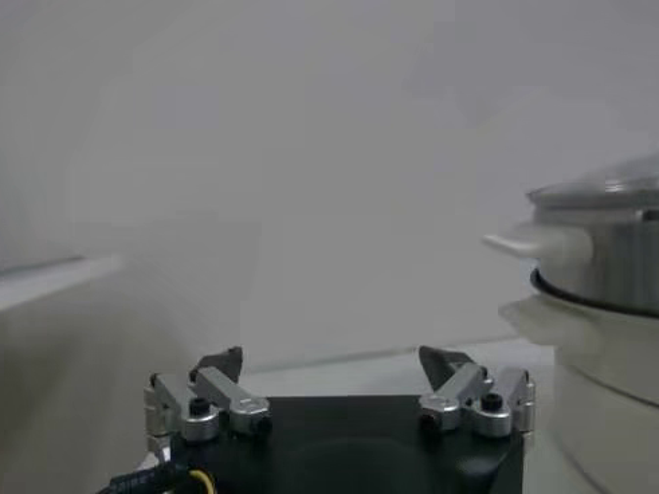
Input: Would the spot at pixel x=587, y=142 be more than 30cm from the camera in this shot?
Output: Yes
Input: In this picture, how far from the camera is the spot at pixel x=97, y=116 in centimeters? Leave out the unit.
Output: 62.5
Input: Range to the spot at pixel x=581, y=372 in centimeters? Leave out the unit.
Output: 31.3
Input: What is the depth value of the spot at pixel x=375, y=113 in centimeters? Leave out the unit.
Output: 62.0
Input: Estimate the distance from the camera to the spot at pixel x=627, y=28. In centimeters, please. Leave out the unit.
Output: 60.4
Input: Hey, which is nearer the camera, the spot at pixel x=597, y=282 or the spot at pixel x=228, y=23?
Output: spot at pixel x=597, y=282
